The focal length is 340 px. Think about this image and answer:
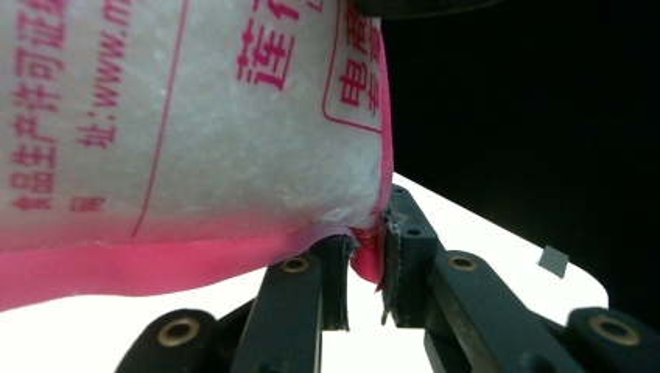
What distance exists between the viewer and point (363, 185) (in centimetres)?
7.7

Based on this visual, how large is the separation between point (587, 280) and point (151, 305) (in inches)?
12.64

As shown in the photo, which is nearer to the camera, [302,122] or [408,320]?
[302,122]

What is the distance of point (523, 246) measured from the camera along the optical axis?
1.011 feet

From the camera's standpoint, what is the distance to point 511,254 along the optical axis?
11.44 inches

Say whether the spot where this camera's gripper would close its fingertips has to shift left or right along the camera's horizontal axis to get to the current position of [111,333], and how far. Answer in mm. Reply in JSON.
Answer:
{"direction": "left", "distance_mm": 108}

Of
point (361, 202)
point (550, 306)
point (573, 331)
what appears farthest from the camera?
point (550, 306)

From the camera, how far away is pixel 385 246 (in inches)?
3.34

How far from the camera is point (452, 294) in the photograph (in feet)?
0.210

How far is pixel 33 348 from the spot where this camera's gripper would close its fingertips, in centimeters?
14.6

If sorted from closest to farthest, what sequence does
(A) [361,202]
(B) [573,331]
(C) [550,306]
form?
(B) [573,331] < (A) [361,202] < (C) [550,306]

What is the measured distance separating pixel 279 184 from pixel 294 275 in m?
0.019

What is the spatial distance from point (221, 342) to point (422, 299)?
0.046 meters

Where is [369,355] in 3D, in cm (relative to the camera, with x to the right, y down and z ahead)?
(2.0, 8.7, 17.3)

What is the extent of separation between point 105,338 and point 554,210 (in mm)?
422

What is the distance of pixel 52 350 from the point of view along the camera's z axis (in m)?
0.139

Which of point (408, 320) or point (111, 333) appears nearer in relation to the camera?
point (408, 320)

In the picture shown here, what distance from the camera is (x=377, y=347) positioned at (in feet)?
0.584

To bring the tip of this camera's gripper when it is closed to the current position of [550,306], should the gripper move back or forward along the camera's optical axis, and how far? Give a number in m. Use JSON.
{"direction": "forward", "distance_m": 0.126}

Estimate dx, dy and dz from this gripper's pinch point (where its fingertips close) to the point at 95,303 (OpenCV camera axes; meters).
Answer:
(-0.123, 0.049, 0.048)

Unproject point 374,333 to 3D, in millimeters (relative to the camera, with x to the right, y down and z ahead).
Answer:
(24, 81, 185)

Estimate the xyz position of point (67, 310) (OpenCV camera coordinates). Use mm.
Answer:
(-122, 57, 155)

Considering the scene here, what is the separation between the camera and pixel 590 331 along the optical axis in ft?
0.181

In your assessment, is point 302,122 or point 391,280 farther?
point 391,280

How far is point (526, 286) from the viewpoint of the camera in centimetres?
25.4

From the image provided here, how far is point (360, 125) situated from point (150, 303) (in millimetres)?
155

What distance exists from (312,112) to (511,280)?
0.255 meters
